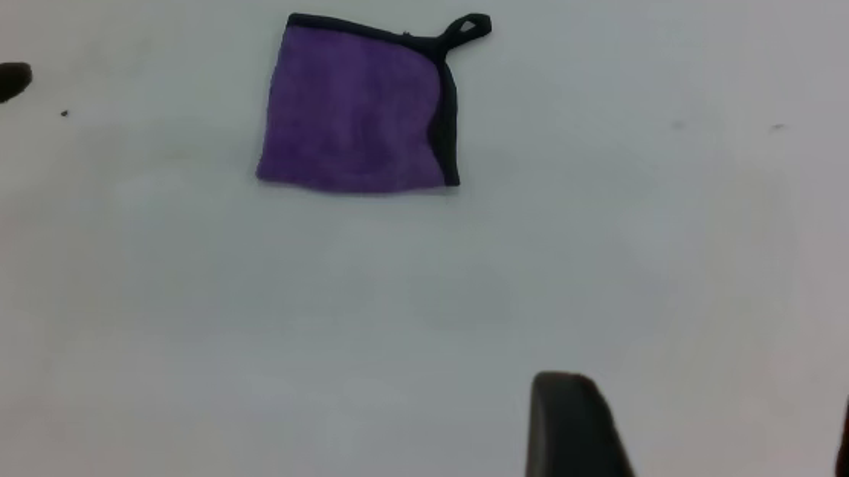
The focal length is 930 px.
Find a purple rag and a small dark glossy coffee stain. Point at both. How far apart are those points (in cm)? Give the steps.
Purple rag: at (362, 97), depth ≈ 56.9 cm
Small dark glossy coffee stain: at (2, 81), depth ≈ 58.1 cm
Gap in the image plane ≈ 22.4 cm
Depth gap = 58.1 − 56.9 = 1.2 cm
Straight-line distance = √(gap in the image plane² + depth gap²) = √(22.4² + 1.2²) = 22.4 cm
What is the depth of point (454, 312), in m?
0.50
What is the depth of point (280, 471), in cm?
46.2
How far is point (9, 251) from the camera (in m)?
0.52
